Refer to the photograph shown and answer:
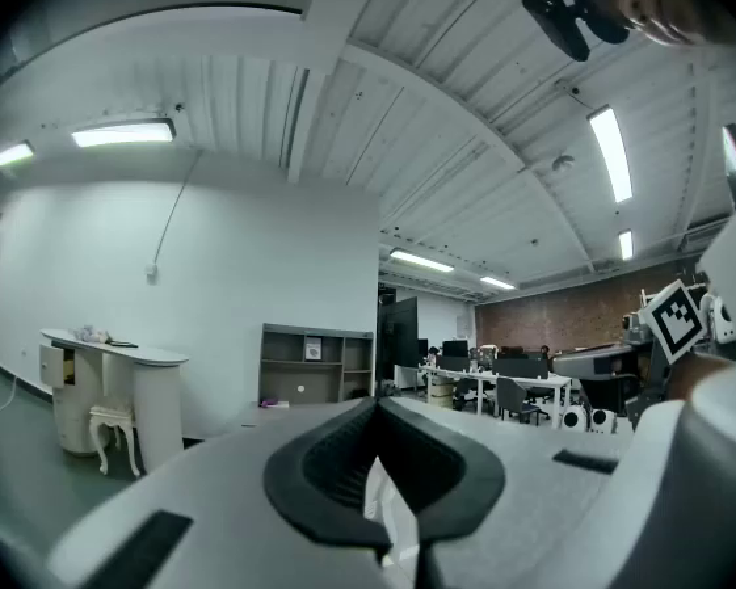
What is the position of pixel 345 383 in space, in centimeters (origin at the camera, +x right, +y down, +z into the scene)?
(-19.2, 75.5, 156.8)

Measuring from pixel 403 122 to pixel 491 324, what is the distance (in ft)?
17.680

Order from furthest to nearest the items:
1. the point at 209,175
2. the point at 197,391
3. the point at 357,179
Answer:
the point at 357,179 > the point at 209,175 > the point at 197,391

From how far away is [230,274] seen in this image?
4.559ft

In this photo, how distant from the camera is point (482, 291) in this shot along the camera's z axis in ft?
14.967

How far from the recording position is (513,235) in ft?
8.863

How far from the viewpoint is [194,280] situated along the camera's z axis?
1259 millimetres

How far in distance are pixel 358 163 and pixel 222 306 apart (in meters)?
1.804

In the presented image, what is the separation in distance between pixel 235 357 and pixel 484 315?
5.895 m

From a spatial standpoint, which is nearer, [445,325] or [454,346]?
[454,346]

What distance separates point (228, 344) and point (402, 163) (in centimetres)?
224.3

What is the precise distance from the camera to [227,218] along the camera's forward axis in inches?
56.96

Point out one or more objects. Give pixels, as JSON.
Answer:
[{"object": "white chair", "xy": [117, 419]}]

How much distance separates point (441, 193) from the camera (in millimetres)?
2138

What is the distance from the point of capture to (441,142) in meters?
1.486

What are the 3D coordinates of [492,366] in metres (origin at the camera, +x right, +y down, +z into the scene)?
(1.772, 1.017, 2.409)

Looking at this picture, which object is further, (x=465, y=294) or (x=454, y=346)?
(x=465, y=294)

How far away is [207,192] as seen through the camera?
139.6 cm
